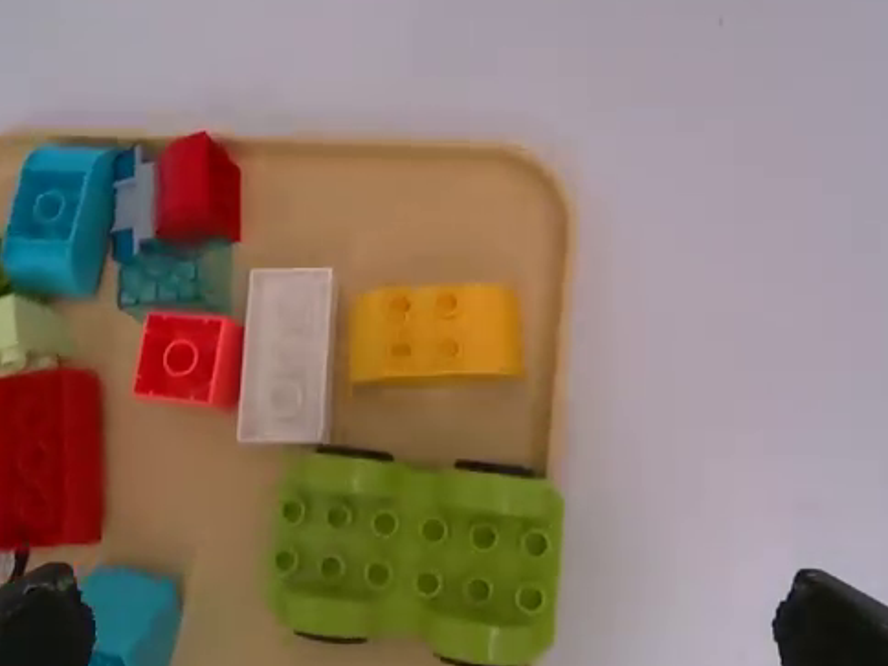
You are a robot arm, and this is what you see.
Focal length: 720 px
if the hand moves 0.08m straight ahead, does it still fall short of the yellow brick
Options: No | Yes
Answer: Yes
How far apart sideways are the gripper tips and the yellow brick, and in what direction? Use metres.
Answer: 0.002m to the right
